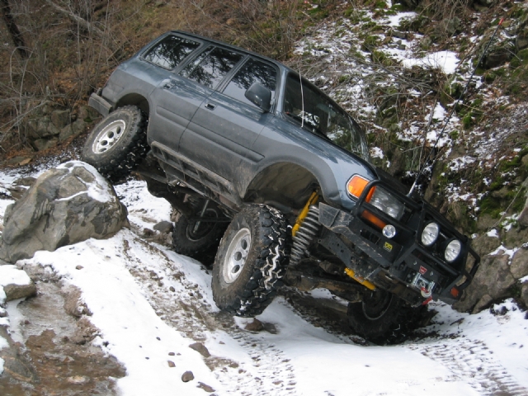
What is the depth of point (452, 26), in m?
8.03
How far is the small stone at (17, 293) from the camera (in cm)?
377.7
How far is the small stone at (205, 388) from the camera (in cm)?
318.4
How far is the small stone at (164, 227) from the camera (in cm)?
678.9
